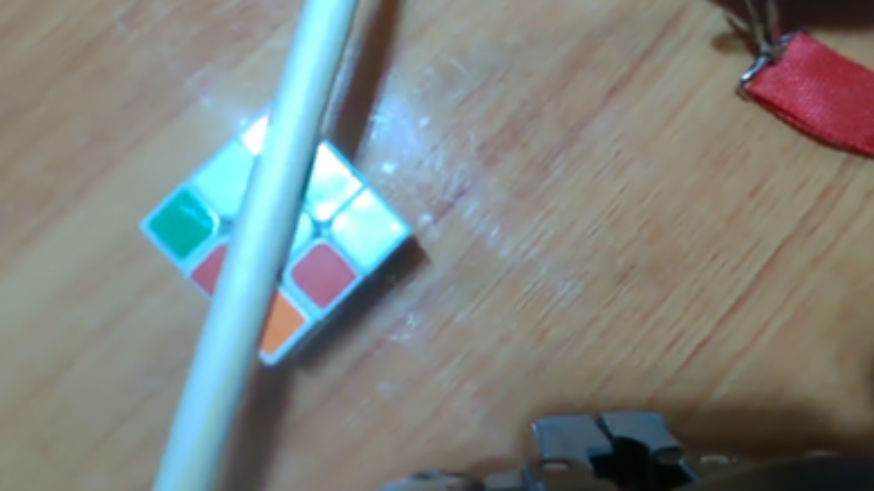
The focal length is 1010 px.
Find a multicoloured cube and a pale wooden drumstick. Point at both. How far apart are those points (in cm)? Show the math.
Multicoloured cube: pixel (352, 232), depth ≈ 28.4 cm
Pale wooden drumstick: pixel (263, 232), depth ≈ 27.4 cm
Gap across the image ≈ 2.4 cm
Depth gap = 28.4 − 27.4 = 1.0 cm
Straight-line distance = √(gap across the image² + depth gap²) = √(2.4² + 1.0²) = 2.6 cm
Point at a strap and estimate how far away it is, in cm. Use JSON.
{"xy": [816, 88], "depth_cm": 33.0}
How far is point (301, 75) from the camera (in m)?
0.274
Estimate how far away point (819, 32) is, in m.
0.344
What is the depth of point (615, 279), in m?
0.340
